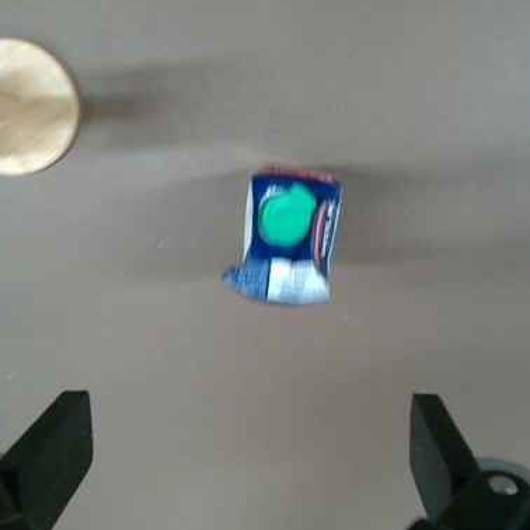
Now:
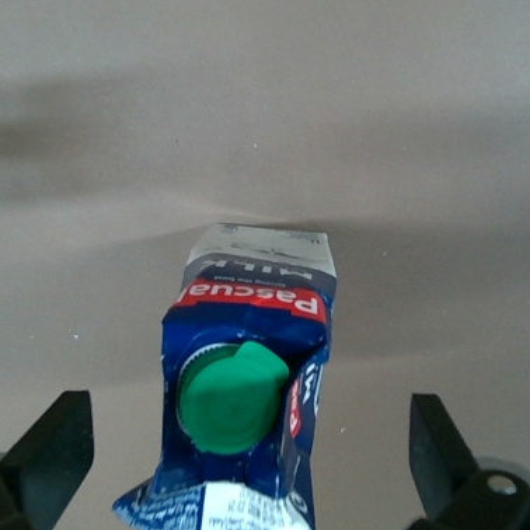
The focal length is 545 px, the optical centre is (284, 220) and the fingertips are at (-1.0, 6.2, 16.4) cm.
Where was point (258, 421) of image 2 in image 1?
[300, 229]
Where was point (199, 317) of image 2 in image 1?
[270, 178]
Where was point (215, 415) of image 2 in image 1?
[278, 222]
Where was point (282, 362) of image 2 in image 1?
[313, 199]
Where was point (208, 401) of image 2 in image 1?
[275, 214]
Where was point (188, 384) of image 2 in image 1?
[265, 207]
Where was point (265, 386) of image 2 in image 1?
[304, 209]
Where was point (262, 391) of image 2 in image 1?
[303, 212]
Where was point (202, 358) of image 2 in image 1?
[272, 195]
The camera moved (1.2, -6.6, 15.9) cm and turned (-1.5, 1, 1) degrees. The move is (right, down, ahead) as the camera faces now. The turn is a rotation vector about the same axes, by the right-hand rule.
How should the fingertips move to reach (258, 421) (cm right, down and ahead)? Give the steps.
Same point in image 1: (300, 229)
Lens distortion: small
With the camera's turn undone = (300, 229) rotated by (1.5, -1, -1) degrees = (291, 215)
Shift in y = 215 − 421 = -206 px
Pixels from centre = 215 − 220 = -5 px
Depth = (focal length × move down − pixels from centre × move ahead) ÷ shift = (545 × (-6.6) − (-5) × 15.9) ÷ (-206) = (-3597 − (-79.5)) ÷ (-206) = -3517.5 ÷ (-206) = 17.1 cm
Right of the camera = (x − centre x) × depth ÷ focal length = (258 − 284) × 17.1 ÷ 545 = -0.8 cm
Down from the camera = (y − centre y) × depth ÷ focal length = (421 − 220) × 17.1 ÷ 545 = 6.3 cm
From the fingertips = (right, down, depth) − fingertips = (-0.8, 6.3, 17.1) − (-1.0, 6.2, 16.4) = (0.2, 0.1, 0.7) cm
Is that point where the fingertips would close? maybe
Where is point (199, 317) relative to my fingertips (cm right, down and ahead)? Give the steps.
Same point in image 1: (270, 178)
Lens distortion: small
With the camera's turn undone = (270, 178) rotated by (1.5, -1, -1) degrees = (260, 164)
Shift in y = 164 − 317 = -153 px
Pixels from centre = 164 − 220 = -56 px
Depth = (focal length × move down − pixels from centre × move ahead) ÷ shift = (545 × (-6.6) − (-56) × 15.9) ÷ (-153) = (-3597 − (-890.4)) ÷ (-153) = -2706.6 ÷ (-153) = 17.7 cm
Right of the camera = (x − centre x) × depth ÷ focal length = (199 − 284) × 17.7 ÷ 545 = -2.8 cm
Down from the camera = (y − centre y) × depth ÷ focal length = (317 − 220) × 17.7 ÷ 545 = 3.2 cm
From the fingertips = (right, down, depth) − fingertips = (-2.8, 3.2, 17.7) − (-1.0, 6.2, 16.4) = (-1.8, -3.0, 1.3) cm
Is that point where the fingertips would close? no
